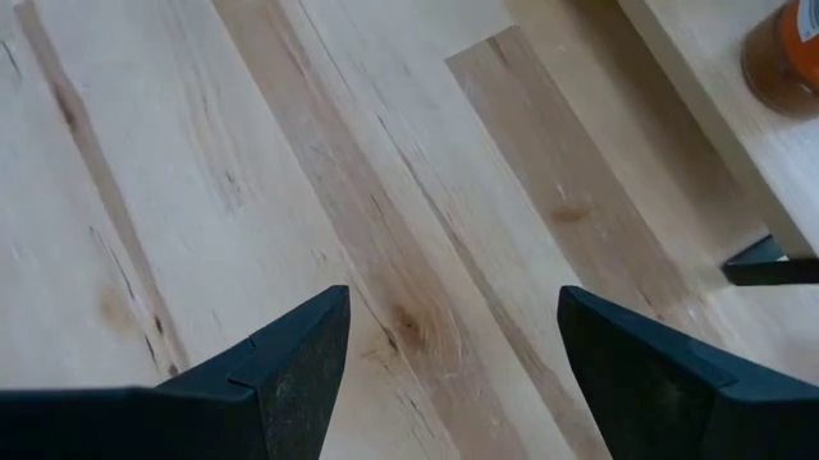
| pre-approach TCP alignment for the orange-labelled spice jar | right by 11.9 cm; up by 6.5 cm |
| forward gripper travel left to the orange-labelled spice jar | 6.5 cm |
